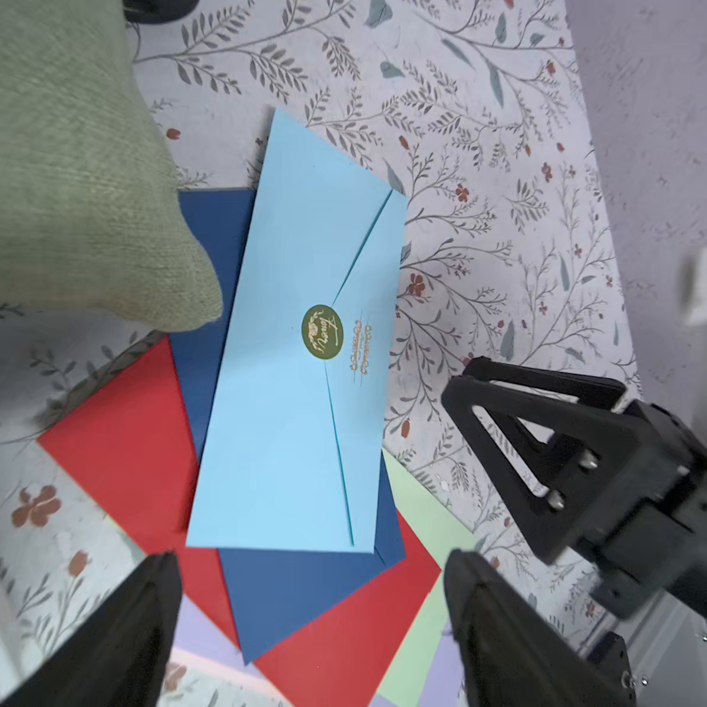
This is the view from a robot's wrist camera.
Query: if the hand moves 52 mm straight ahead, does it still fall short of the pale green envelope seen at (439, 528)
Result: yes
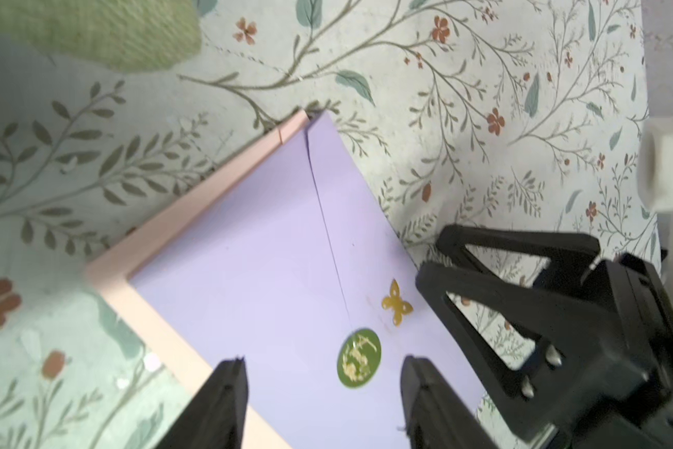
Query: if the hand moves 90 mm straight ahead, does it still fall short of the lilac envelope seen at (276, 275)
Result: no
